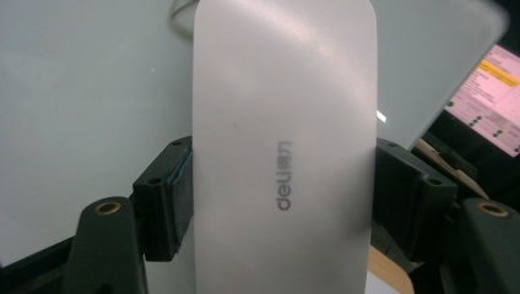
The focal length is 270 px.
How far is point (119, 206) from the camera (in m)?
0.07
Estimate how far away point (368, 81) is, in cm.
9.0
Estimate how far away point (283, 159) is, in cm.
8.9
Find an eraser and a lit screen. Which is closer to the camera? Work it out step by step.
Eraser: pixel (282, 123), depth ≈ 8.8 cm
Lit screen: pixel (489, 97), depth ≈ 122.9 cm
Compare the depths: 8.8 < 122.9
Closer to the camera: eraser
